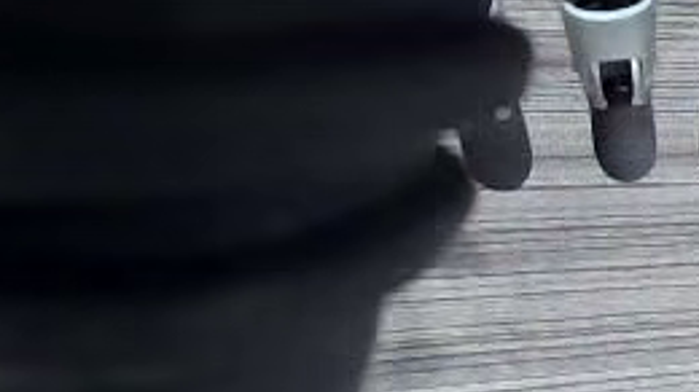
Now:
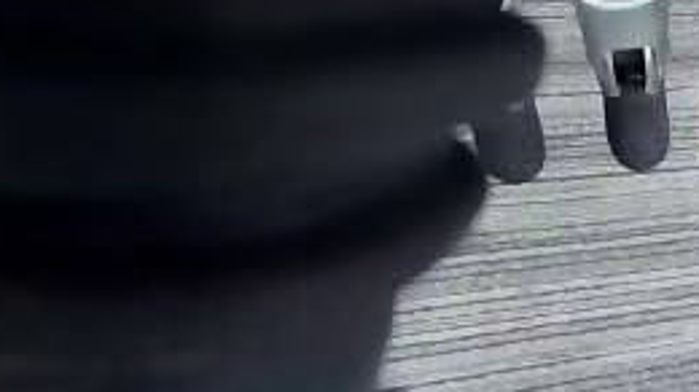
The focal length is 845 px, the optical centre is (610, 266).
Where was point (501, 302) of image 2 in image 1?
[634, 380]
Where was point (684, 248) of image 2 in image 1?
out of view
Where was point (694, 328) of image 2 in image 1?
out of view
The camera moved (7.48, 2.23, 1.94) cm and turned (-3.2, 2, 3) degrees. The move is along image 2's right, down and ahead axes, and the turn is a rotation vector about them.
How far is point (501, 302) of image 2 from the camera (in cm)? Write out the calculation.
Same point in image 1: (634, 380)
Lens distortion: small
With the camera's turn undone = (634, 380) rotated by (3.2, -2, -3) degrees = (609, 332)
Shift in x = 609 - 501 = 108 px
Pixels from centre = 609 - 610 = -1 px
Depth = (focal length · move right - pixels from centre · move ahead) / shift = (845 · 7.48 - (-1) · 1.94) / 108 = (6320.6 - (-1.94)) / 108 = 6322.54 / 108 = 58.5 cm
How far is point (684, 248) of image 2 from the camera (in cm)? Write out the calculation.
Same point in image 1: out of view, so can't triangulate
Depth by eye ≈ 63.9 cm
